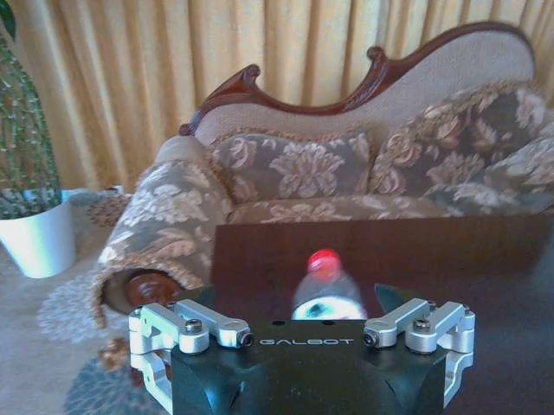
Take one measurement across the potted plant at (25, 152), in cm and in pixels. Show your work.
True size ~ 97.0 cm
Edges: (12, 54), (42, 277)
Apparent size = sqrt((42 - 12)**2 + (277 - 54)**2) = 225 px
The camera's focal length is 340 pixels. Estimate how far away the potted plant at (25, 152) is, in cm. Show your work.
Depth = focal length * true size / apparent size = 340 * 97.0 / 225 = 146.6 cm
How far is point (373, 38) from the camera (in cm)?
192.5
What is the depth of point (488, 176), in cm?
136.1
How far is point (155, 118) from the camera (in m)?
2.08
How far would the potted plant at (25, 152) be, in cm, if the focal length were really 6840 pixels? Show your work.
Depth = focal length * true size / apparent size = 6840 * 97.0 / 225 = 2948.8 cm
